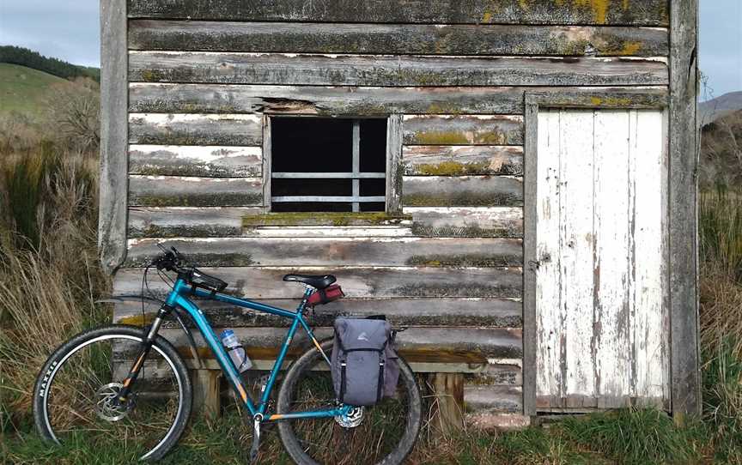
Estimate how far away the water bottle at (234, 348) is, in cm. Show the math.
Endpoints: (223, 329), (247, 370)
True span ≈ 30.4 cm
Apparent span = √((247 - 223)² + (370 - 329)²) = 48 px
Focal length ≈ 590 px
Distance = focal length · true span / apparent span = 590 · 30.4 / 48 = 373.7 cm
